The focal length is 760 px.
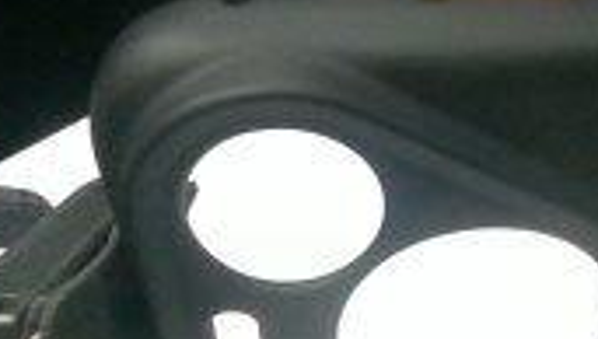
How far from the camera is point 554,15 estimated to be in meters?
0.066

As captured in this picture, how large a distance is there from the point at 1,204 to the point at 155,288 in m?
0.212

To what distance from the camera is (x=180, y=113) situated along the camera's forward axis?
2.71 inches

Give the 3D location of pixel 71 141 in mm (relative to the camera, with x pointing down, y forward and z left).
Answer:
(-18, 499, 139)

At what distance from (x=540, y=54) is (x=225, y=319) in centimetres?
4.2

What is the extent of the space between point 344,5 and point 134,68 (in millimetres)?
20

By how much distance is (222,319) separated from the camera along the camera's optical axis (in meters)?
0.081

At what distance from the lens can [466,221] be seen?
0.072m

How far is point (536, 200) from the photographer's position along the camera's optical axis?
0.227ft

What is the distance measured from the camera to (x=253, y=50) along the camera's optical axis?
6.8cm

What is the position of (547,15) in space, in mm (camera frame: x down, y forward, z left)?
(-14, 66, -22)

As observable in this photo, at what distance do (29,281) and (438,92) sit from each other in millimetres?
41

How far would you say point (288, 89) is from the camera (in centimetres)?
6.7

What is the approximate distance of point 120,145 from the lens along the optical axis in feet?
0.237

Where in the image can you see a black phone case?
[508,270]
